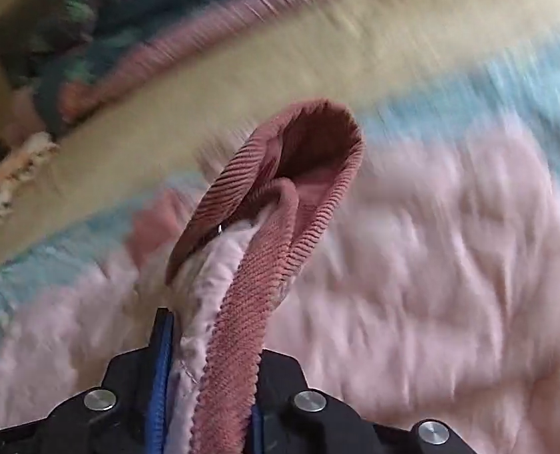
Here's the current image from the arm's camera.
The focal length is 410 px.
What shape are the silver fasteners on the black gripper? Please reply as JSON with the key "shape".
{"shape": "round"}
Distance of the pink quilted jacket at pixel (473, 316) from the lens?
0.211 m
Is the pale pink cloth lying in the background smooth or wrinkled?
Wrinkled
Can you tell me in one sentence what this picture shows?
A black gripper with blue-lined jaws holds up part of a pink fabric item with ribbed trim, with more crumpled pale pink cloth lying behind it on a light blue surface.
how far is it the spot at (162, 344) to the spot at (550, 189)
0.260 m
What's the z-distance of the spot at (550, 189) from the camera?
0.232 m
What's the length of the vector from the spot at (248, 241) to the pink quilted jacket at pixel (473, 316)?
0.159 m
